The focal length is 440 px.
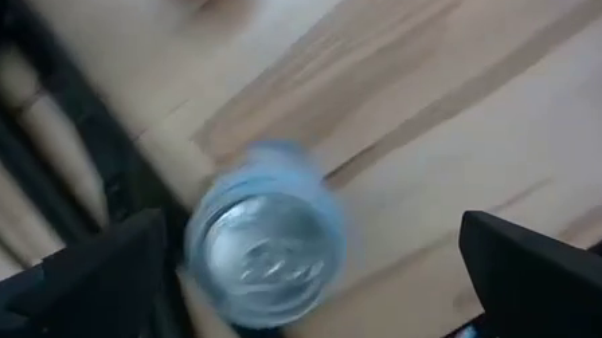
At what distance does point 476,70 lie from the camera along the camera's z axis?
0.924 ft

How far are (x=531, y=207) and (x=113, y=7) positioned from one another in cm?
30.5

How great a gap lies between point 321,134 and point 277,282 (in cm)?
13.4

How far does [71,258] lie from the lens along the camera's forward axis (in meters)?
0.073

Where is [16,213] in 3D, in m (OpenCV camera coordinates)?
(-0.201, 0.032, 0.294)

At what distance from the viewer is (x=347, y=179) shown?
0.295m

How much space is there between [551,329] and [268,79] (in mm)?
228

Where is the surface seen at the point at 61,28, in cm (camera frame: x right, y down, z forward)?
(-15.8, -9.2, 27.1)

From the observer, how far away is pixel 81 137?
260mm

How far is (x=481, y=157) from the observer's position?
0.962 ft

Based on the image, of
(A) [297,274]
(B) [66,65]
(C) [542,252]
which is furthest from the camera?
(B) [66,65]

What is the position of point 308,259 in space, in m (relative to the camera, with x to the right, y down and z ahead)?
(0.003, 0.036, 0.176)

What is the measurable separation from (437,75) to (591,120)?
0.341 feet

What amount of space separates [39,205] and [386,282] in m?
0.240

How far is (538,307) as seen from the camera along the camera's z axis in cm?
8.3

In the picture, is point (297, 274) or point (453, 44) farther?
point (453, 44)

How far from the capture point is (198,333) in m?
0.308

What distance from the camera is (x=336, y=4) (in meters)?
0.272

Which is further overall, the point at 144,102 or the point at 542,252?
the point at 144,102

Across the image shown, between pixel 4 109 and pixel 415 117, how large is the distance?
10.69 inches

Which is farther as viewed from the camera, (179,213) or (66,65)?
(179,213)

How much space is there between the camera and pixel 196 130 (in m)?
0.287

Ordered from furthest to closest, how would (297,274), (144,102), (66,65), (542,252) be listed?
(144,102), (66,65), (297,274), (542,252)
